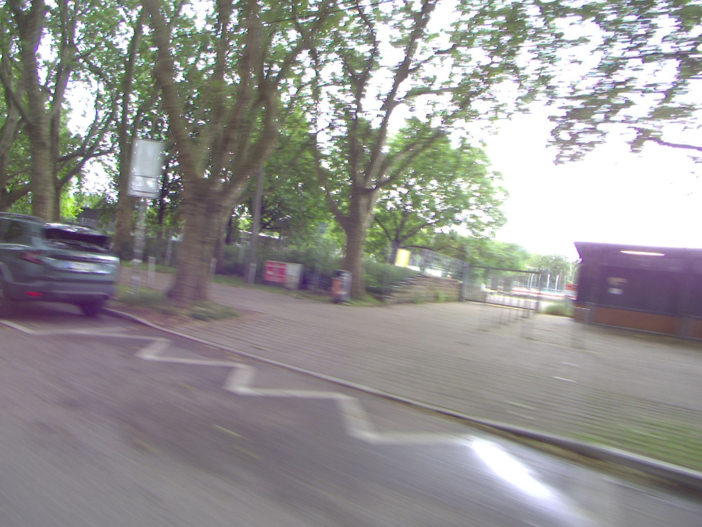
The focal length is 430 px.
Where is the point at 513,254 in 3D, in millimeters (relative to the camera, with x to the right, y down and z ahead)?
(10277, -556, 27621)

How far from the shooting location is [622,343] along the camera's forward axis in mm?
12976

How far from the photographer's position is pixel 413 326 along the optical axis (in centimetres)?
1127

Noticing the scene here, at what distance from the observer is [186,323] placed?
849cm

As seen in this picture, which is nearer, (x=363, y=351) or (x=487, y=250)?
(x=363, y=351)

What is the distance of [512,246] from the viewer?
28251 mm

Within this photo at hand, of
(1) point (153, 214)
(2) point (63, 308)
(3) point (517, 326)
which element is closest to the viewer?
(2) point (63, 308)

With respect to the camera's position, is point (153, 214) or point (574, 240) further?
point (153, 214)

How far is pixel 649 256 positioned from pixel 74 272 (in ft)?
68.3

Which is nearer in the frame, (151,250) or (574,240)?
(574,240)

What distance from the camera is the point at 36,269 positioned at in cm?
667

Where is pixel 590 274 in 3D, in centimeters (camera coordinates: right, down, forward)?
(1052, 47, 1927)

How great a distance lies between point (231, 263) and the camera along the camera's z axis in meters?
20.3

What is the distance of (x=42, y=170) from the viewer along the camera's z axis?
513 inches

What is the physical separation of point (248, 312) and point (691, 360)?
11.3 m

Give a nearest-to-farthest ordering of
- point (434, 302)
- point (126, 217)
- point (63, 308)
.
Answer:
point (63, 308), point (434, 302), point (126, 217)

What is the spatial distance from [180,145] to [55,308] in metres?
4.08

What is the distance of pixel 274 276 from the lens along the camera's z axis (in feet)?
59.4

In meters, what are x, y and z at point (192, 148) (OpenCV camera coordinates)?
(-3.38, -2.35, 9.21)

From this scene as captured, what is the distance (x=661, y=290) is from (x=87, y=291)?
66.2 feet

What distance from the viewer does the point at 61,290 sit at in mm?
6812

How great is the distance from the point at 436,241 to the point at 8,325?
2729cm

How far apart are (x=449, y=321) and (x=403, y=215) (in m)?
18.4
